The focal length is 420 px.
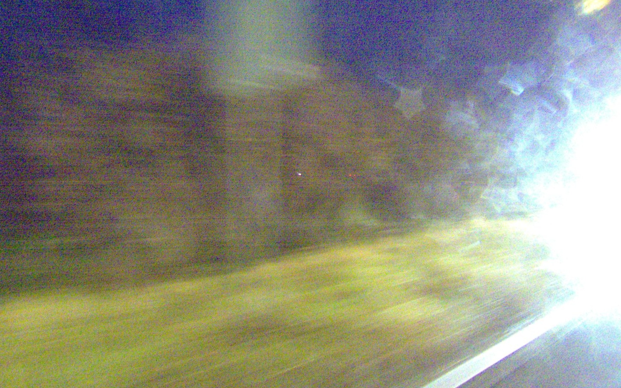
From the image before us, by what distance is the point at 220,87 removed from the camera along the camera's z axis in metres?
7.09

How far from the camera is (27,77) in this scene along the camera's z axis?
800cm

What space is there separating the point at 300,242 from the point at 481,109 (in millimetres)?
8427

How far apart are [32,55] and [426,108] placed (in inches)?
393

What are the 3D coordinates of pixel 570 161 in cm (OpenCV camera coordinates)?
(4710, -569, 7682)

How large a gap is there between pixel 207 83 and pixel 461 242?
18.0ft

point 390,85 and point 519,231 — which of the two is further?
point 390,85

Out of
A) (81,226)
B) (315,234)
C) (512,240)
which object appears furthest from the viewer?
(315,234)

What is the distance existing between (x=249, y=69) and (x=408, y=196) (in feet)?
39.6

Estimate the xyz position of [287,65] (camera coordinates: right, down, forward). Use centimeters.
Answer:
(-17, -92, 309)

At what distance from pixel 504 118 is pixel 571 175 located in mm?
65355

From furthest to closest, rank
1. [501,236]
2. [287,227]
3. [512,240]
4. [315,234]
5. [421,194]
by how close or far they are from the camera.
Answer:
[421,194], [287,227], [315,234], [501,236], [512,240]

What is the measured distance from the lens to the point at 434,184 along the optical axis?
1298 centimetres

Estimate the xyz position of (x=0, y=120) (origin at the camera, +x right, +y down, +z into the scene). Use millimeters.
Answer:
(-4858, -1100, 6444)

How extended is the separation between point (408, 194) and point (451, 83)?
420cm

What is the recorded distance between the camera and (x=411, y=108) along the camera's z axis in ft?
43.4

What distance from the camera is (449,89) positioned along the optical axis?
12528mm

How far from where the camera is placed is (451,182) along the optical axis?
14.3 m

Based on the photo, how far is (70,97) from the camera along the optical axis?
755cm

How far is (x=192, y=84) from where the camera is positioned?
948 cm

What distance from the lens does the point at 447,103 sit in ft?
40.0

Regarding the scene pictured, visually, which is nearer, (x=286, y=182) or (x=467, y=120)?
(x=286, y=182)

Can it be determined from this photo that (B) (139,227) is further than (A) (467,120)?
No
